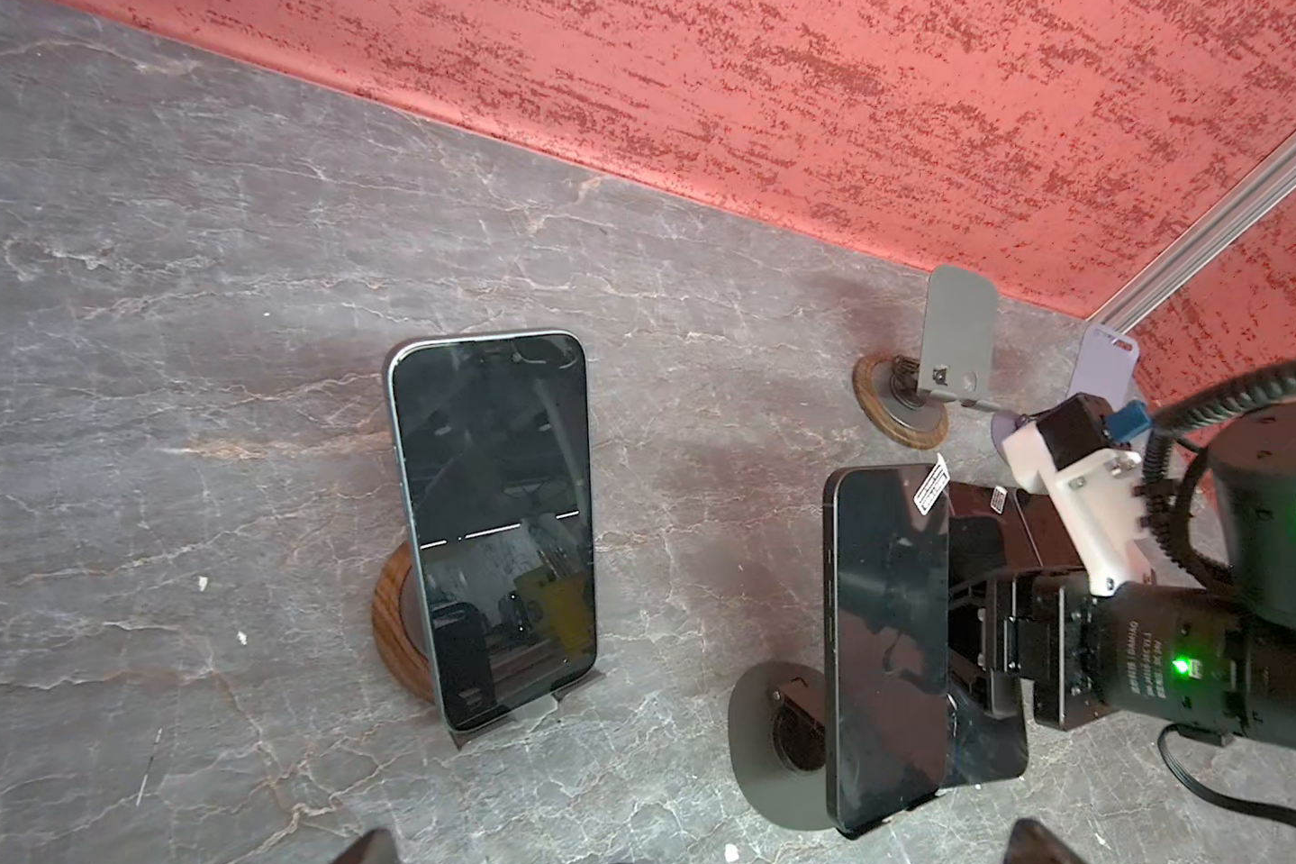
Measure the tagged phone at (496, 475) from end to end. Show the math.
Real size ≈ 14.4 cm
Opposite edges: (481, 334), (522, 704)
Apparent size = sqrt((522 - 481)^2 + (704 - 334)^2) = 372 px
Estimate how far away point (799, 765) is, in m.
0.322
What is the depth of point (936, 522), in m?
0.278
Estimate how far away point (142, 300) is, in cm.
30.9
